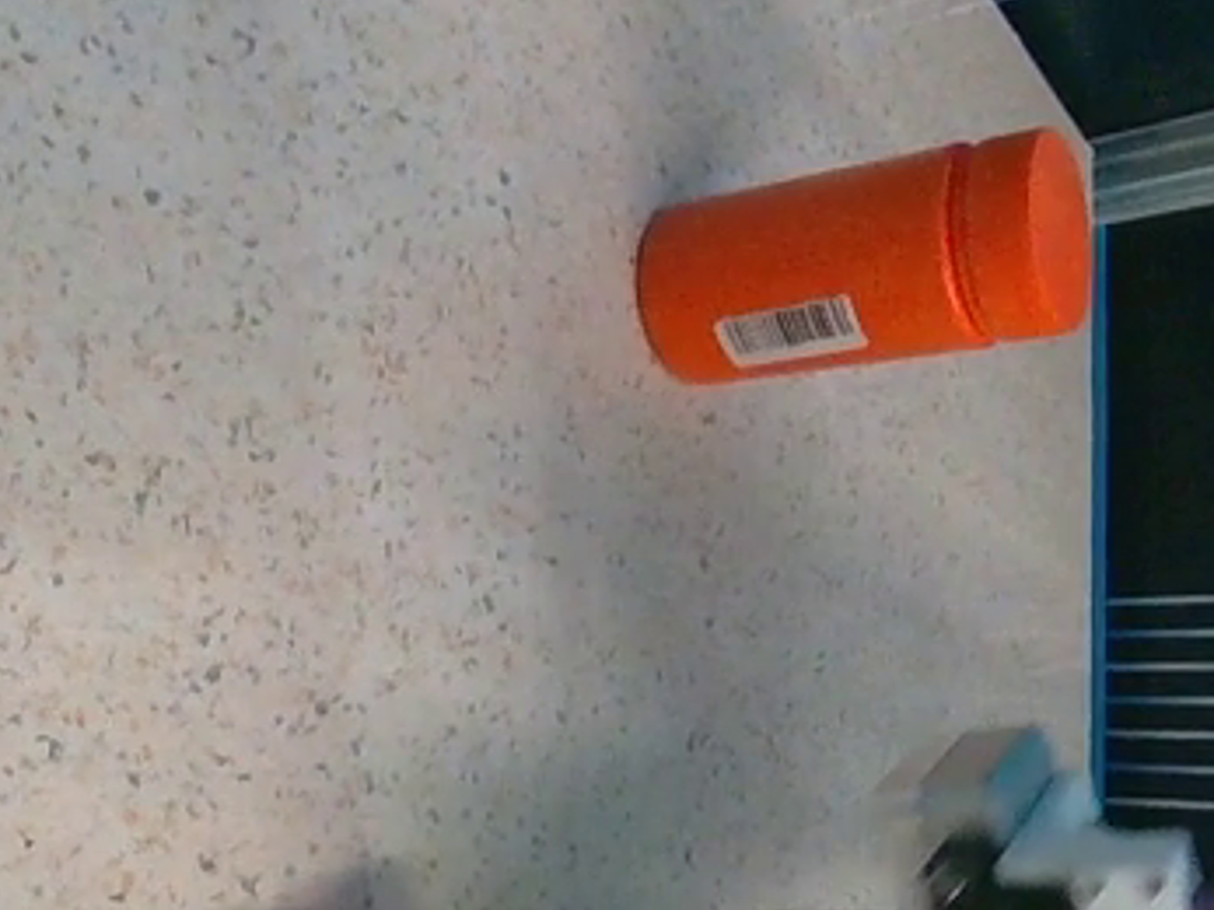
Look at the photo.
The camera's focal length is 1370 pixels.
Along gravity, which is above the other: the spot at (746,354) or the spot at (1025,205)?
the spot at (1025,205)
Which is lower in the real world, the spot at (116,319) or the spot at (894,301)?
the spot at (116,319)
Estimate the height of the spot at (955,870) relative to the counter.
118 millimeters
